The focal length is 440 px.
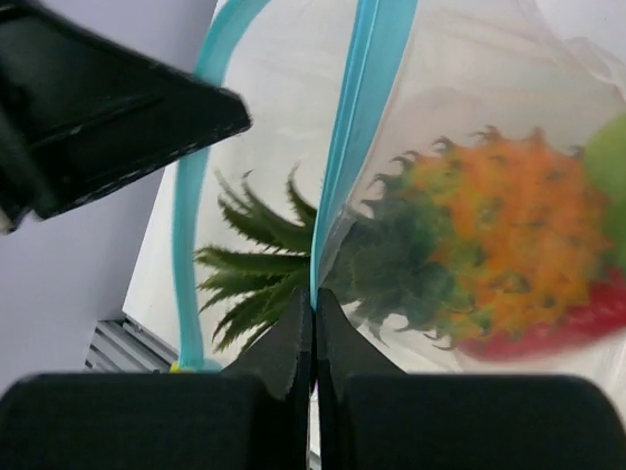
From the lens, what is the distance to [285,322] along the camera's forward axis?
10.9 cm

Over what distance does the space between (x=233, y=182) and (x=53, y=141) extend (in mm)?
460

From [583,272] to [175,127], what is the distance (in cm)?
31.6

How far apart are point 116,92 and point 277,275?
0.298 feet

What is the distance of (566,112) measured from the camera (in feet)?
1.26

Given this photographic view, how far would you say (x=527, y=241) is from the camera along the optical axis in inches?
12.92

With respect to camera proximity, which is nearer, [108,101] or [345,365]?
[345,365]

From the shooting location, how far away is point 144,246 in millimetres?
704

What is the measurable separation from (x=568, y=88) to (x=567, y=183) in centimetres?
10.1

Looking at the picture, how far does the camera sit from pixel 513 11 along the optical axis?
1.400ft

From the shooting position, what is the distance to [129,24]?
0.64 m

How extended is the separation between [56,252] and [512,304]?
62.9 cm

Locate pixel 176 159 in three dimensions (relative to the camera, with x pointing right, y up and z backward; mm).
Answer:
(-54, 30, -175)

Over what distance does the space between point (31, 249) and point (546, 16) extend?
0.70 meters

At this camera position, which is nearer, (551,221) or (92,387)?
(92,387)

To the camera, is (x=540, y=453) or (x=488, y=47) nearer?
(x=540, y=453)

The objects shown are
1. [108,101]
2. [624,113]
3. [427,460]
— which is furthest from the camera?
[624,113]

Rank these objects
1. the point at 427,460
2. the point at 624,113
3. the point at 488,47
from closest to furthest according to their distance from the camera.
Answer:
the point at 427,460, the point at 624,113, the point at 488,47

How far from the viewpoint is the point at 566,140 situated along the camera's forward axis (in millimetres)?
373

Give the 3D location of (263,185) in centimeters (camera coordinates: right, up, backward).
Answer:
(-6.4, 6.4, -57.6)

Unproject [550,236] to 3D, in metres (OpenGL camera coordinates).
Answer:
(0.183, -0.001, -0.332)

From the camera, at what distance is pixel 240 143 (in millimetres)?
608

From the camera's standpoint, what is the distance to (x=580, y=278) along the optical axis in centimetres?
33.1
